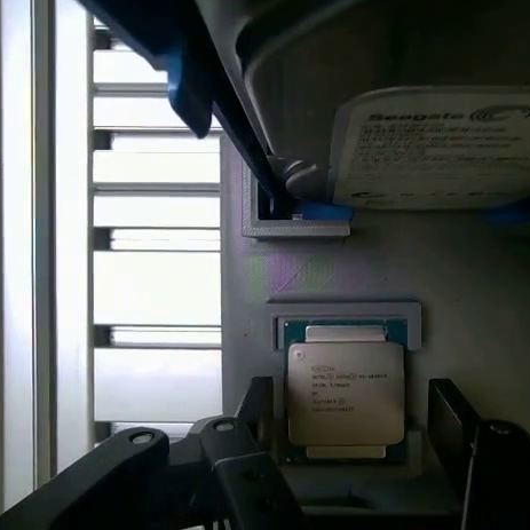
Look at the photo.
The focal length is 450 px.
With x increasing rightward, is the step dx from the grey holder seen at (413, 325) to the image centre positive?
no
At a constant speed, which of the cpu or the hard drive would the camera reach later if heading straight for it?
the cpu
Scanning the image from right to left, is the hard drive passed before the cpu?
yes
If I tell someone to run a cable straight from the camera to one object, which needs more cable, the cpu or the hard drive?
the cpu
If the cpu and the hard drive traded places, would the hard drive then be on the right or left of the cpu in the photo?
left
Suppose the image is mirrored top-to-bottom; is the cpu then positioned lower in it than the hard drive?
no
